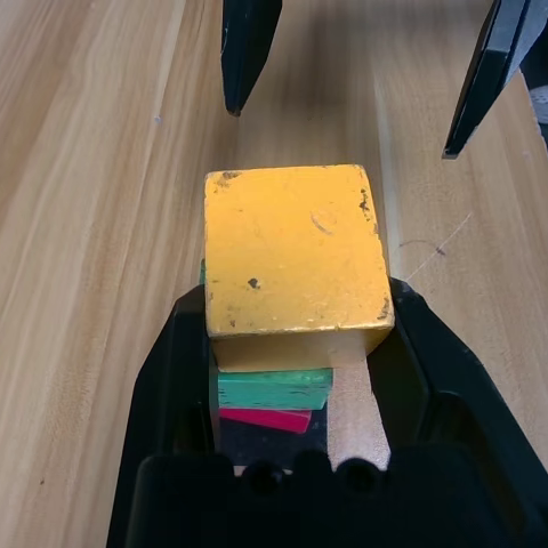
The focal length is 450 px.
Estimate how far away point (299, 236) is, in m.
0.10
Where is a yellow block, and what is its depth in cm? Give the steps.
Position in the image: (299, 299)
Endpoints: (205, 272), (383, 263)
Apparent span = sqrt((383 - 205)^2 + (272 - 263)^2) = 178 px
True span ≈ 3.7 cm
Depth = focal length * true span / apparent span = 450 * 3.7 / 178 = 9.4 cm
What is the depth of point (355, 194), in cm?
10.2
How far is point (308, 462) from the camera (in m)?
0.06
